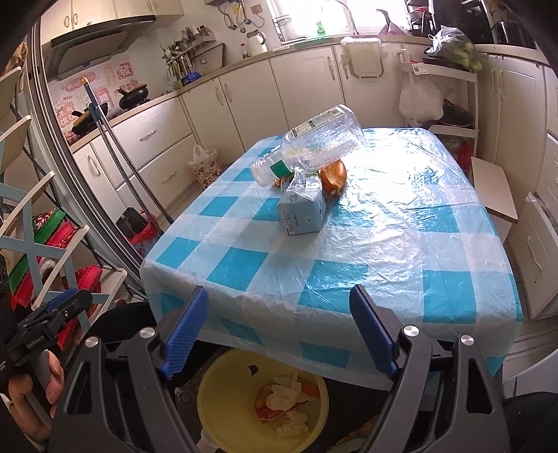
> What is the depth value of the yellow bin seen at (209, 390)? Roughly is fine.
290 millimeters
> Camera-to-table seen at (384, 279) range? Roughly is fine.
174 millimeters
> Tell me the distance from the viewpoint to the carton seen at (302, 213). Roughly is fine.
231 millimeters
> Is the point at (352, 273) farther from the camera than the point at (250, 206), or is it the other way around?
the point at (250, 206)
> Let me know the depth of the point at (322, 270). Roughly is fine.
202 millimeters
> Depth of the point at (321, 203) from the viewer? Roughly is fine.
243 millimeters
